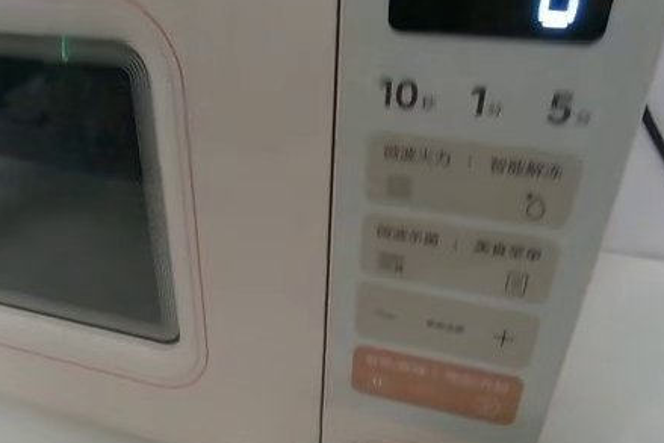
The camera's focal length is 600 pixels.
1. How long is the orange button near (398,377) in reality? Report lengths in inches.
I'd put the orange button near (398,377) at 2.3 inches.
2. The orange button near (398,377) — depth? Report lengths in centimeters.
21.7 centimeters from the camera.
